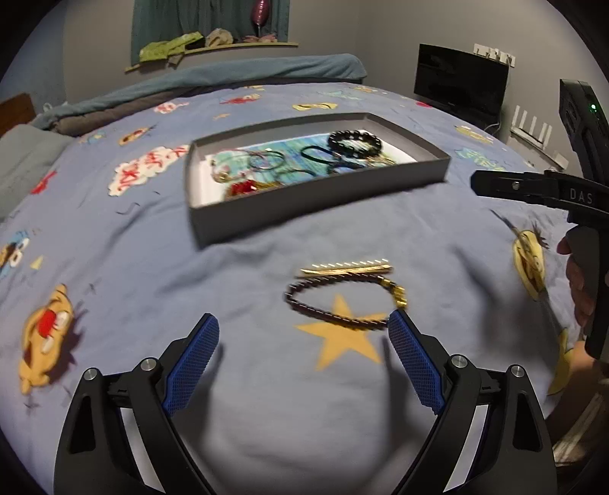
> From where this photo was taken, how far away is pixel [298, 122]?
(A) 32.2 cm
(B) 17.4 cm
A
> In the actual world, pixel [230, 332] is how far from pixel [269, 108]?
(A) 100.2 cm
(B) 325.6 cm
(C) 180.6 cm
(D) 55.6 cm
D
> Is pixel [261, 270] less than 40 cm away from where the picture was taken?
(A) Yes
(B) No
A
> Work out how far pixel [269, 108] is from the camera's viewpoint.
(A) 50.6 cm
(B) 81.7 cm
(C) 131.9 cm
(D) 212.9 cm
A
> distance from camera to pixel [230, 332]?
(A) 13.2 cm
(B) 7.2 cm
A
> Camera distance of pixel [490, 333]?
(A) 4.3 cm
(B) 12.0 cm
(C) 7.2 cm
B
